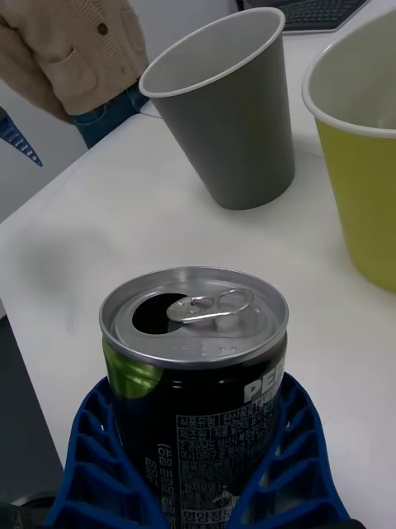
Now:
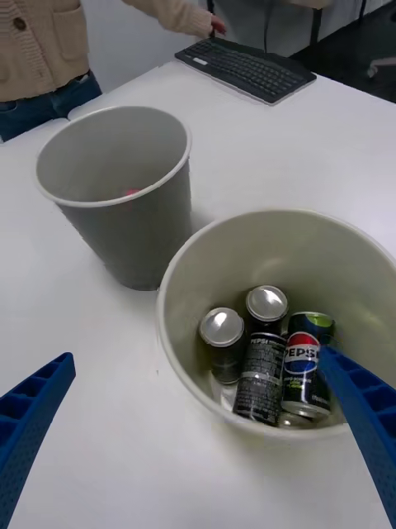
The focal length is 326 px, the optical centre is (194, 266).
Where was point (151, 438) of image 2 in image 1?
[303, 321]
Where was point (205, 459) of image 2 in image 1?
[372, 326]
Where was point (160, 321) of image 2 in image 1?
[311, 110]
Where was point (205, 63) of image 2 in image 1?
hidden
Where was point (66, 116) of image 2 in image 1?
[139, 112]
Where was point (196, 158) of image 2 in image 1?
hidden
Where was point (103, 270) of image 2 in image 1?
[209, 204]
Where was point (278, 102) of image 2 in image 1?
[342, 25]
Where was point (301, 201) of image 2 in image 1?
out of view
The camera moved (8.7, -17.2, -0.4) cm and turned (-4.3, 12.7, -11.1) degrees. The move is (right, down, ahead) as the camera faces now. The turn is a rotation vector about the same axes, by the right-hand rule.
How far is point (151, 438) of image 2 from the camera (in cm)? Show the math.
In image 1: (303, 321)
Lens distortion: small
Corrected for the turn = (303, 321) rotated by (4.3, -12.7, 11.1) degrees = (217, 306)
Disparity in y = 306 − 438 = -132 px
Pixels from centre = 306 − 266 = 40 px
Depth = (focal length × move down − pixels from centre × move ahead) / disparity = (326 × (-17.2) − 40 × (-0.4)) / (-132) = (-5607.2 − (-16)) / (-132) = -5591.2 / (-132) = 42.4 cm
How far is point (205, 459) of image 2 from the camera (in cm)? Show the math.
In image 1: (372, 326)
Lens distortion: small
Corrected for the turn = (372, 326) rotated by (4.3, -12.7, 11.1) degrees = (275, 320)
Disparity in y = 320 − 459 = -139 px
Pixels from centre = 320 − 266 = 54 px
Depth = (focal length × move down − pixels from centre × move ahead) / disparity = (326 × (-17.2) − 54 × (-0.4)) / (-139) = (-5607.2 − (-21.6)) / (-139) = -5585.6 / (-139) = 40.2 cm
